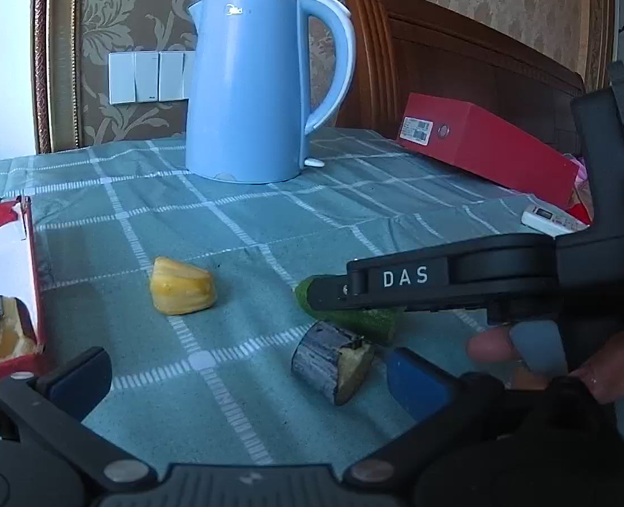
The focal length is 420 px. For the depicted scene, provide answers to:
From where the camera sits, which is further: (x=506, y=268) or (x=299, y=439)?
(x=299, y=439)

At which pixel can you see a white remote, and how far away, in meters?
[550, 220], 0.456 meters

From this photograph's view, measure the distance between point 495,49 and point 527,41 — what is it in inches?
16.74

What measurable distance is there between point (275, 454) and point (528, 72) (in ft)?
5.316

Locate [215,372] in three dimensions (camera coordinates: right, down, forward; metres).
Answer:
(-0.049, 0.061, 0.207)

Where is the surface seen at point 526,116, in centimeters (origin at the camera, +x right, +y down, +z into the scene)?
(80.9, -49.4, 135.4)

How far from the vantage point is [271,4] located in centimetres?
40.3

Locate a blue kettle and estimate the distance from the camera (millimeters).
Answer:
(246, 81), 433 millimeters

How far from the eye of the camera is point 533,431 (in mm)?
69

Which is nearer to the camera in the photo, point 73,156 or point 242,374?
point 242,374

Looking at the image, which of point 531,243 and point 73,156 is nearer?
point 531,243

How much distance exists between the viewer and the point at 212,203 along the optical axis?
407mm

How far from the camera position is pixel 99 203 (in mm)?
373

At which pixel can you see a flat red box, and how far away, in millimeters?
[483,144], 560 millimeters

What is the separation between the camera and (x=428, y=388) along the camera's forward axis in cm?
11.2

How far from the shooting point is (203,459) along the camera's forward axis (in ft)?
0.520

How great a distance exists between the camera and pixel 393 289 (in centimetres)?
15.8

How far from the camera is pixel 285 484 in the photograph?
5.7cm

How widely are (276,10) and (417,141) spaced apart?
326mm

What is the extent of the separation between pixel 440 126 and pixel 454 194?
0.416 feet
